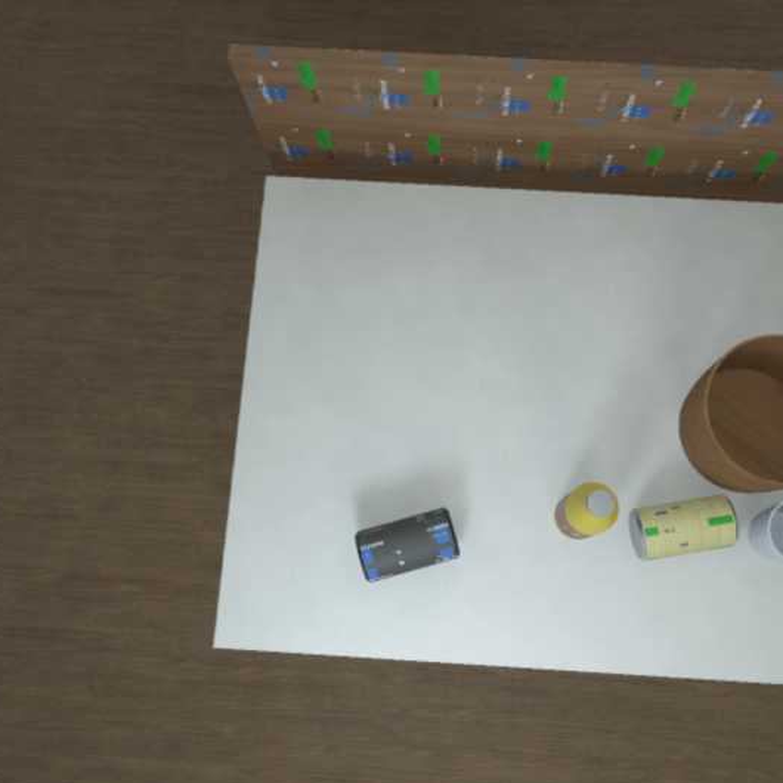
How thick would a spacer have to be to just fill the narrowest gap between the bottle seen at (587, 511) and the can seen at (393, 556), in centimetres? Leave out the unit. 13.1
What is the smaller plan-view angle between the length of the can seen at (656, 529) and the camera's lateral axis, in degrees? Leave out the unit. 8
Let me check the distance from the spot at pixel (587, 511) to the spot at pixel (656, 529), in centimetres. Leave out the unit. 13.6
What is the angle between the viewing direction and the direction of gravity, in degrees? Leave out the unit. 13
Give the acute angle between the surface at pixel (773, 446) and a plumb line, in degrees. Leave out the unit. 90
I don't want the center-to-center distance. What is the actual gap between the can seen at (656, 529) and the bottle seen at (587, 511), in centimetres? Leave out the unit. 3.3
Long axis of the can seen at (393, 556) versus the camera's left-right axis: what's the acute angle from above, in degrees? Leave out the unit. 15
